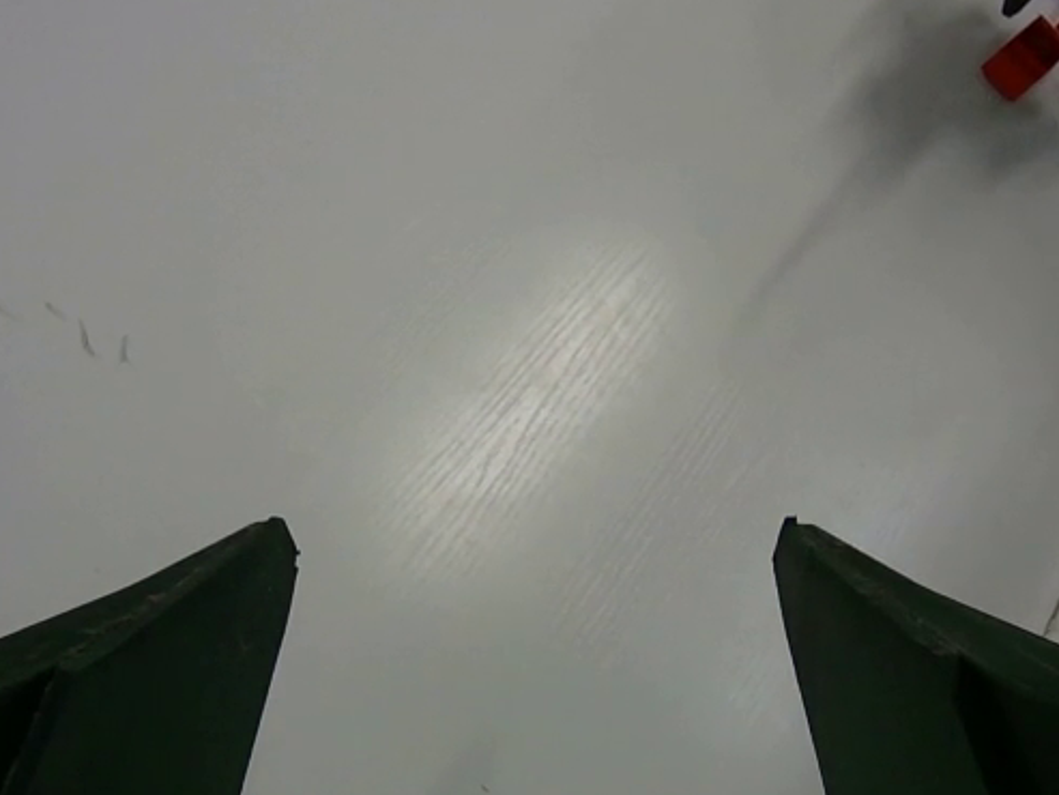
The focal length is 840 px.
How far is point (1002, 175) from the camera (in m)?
0.539
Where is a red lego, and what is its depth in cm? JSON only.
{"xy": [1030, 54], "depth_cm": 54.1}
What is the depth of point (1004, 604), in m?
0.460
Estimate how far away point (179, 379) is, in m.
0.390
